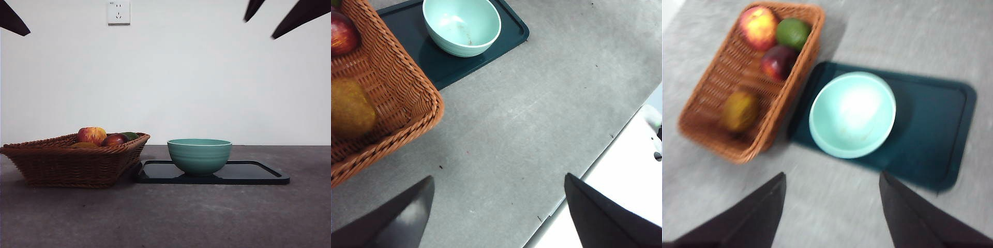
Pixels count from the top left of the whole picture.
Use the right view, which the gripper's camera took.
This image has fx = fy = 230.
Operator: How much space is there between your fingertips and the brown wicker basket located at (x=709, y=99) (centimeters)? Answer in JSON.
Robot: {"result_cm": 41.0}
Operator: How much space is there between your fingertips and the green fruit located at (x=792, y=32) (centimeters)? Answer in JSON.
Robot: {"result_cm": 35.1}
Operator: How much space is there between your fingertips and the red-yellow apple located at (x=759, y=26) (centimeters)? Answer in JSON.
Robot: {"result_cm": 39.5}
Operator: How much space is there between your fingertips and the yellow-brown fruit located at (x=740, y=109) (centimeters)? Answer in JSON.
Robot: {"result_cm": 31.5}
